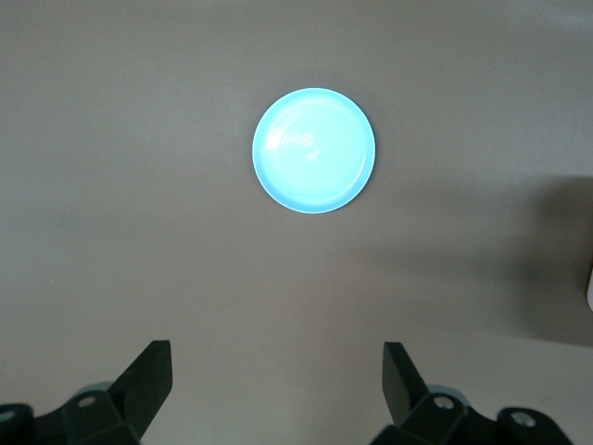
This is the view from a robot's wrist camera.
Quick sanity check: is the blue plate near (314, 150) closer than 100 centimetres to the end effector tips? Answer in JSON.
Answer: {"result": true}
